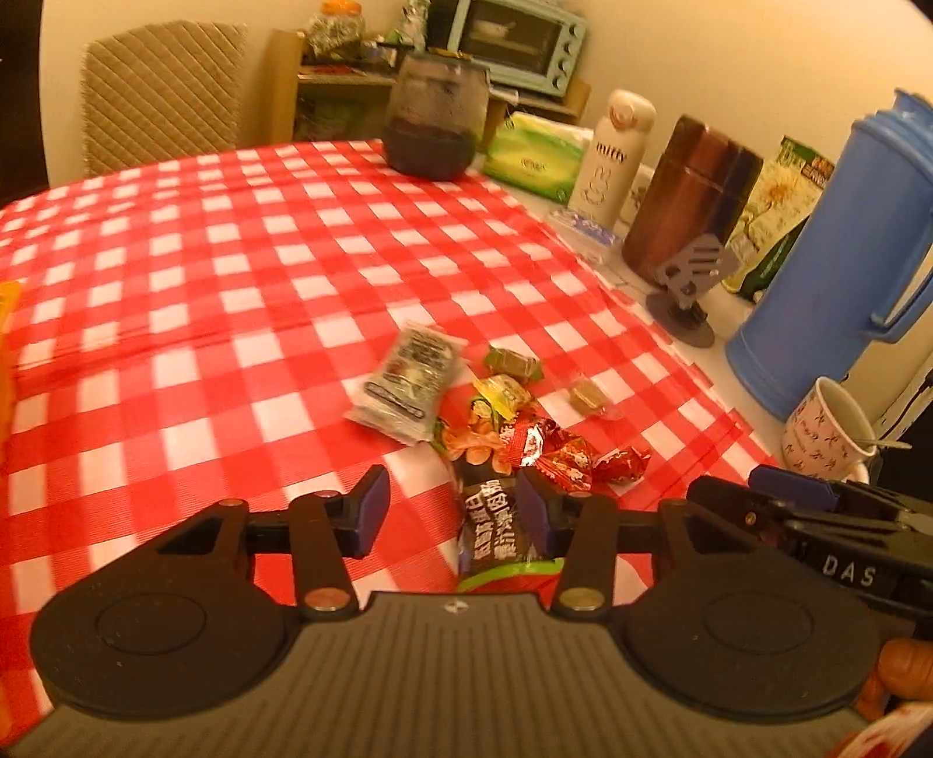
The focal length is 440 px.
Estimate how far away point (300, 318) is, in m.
0.28
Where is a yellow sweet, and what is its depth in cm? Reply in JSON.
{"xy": [502, 397], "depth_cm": 24.5}
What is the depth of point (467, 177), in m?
0.55
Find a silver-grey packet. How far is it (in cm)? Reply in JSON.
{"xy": [411, 385], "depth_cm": 23.7}
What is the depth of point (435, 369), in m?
0.25
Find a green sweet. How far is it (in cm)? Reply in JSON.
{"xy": [514, 362], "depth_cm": 27.3}
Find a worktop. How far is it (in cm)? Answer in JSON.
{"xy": [175, 245], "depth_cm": 31.0}
